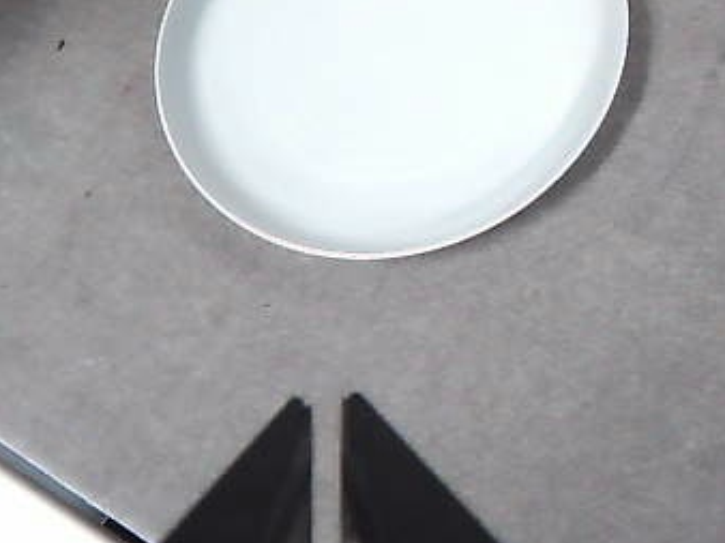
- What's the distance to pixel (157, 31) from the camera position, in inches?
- It's 16.3 in away.
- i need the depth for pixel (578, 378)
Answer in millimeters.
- 334 mm.
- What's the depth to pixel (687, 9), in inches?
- I'd estimate 14.4 in.
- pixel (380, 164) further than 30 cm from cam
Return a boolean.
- True
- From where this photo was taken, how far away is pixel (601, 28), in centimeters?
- Maybe 36.2 cm.
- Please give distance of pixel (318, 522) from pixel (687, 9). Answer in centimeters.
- 23.2 cm or so.
